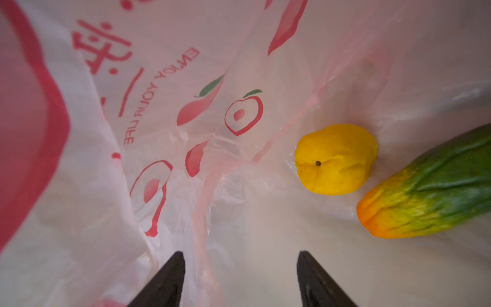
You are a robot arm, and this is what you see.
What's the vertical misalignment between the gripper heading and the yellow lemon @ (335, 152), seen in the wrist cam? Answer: 20 mm up
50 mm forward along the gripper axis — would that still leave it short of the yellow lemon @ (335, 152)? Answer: Yep
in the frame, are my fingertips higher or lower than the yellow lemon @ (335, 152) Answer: Lower
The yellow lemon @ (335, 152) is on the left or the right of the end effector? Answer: Right
